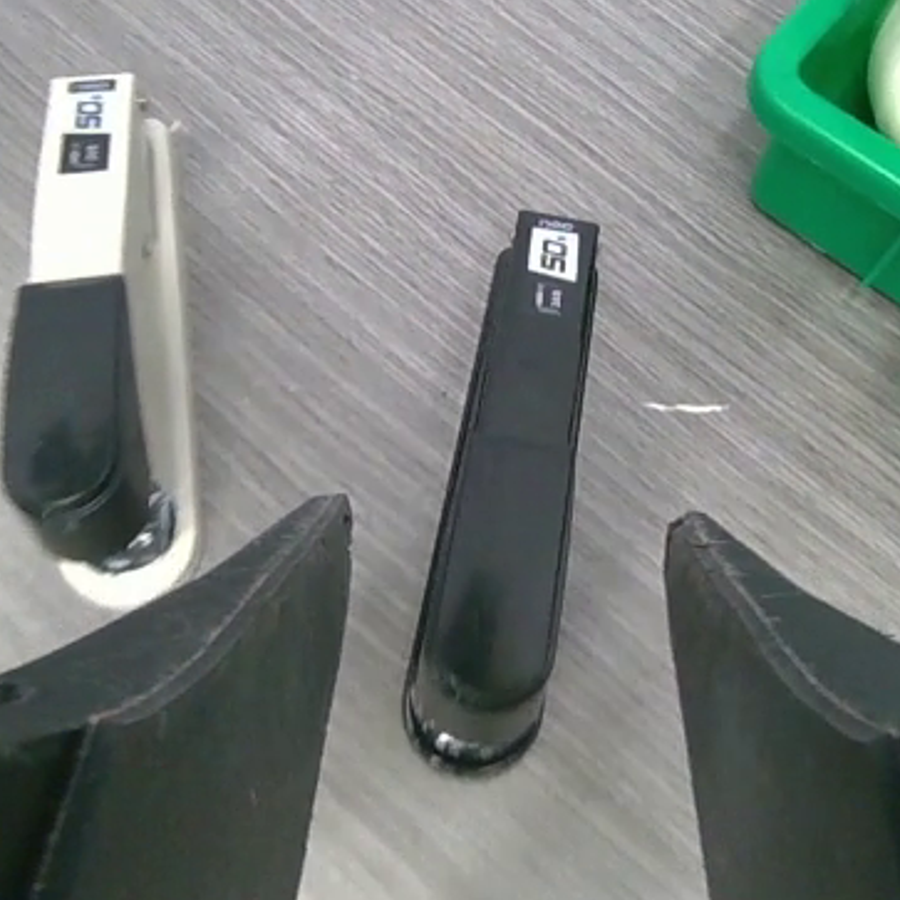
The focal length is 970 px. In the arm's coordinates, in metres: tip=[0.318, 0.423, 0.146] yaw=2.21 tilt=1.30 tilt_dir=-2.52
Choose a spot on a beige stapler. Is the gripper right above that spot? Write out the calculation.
Beige stapler: pixel (92, 328)
Going straight down, the gripper lands at: (491, 605)
Error right in the picture ≈ -0.095 m
Error up in the picture ≈ 0.067 m
Picture right, in the arm's axes = (cos(yaw), sin(yaw)) = (cos(2.21), sin(2.21)) = (-0.597, 0.803)
Picture up, in the arm's axes = (-sin(yaw), cos(yaw)) = (-0.803, -0.597)
Move = error right × picture right + error up × picture up = -0.095 × (-0.597, 0.803) + 0.067 × (-0.803, -0.597) = (0.003, -0.116) m
Goal = tip + move = (0.318, 0.423) + (0.003, -0.116) = (0.321, 0.307) m
Length of the move = √(0.003² + (-0.116)²) = 0.116 m
Lined up (within 0.02 m)? 0.116 ≥ 0.02, so no
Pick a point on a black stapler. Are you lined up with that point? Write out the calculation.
Black stapler: pixel (507, 487)
Going straight down, the gripper lands at: (491, 605)
Error right in the picture ≈ 0.003 m
Error up in the picture ≈ 0.028 m
Picture right, in the arm's axes = (cos(yaw), sin(yaw)) = (cos(2.21), sin(2.21)) = (-0.597, 0.803)
Picture up, in the arm's axes = (-sin(yaw), cos(yaw)) = (-0.803, -0.597)
Move = error right × picture right + error up × picture up = 0.003 × (-0.597, 0.803) + 0.028 × (-0.803, -0.597) = (-0.024, -0.014) m
Goal = tip + move = (0.318, 0.423) + (-0.024, -0.014) = (0.294, 0.409) m
Length of the move = √((-0.024)² + (-0.014)²) = 0.028 m
Lined up (within 0.02 m)? 0.028 ≥ 0.02, so no
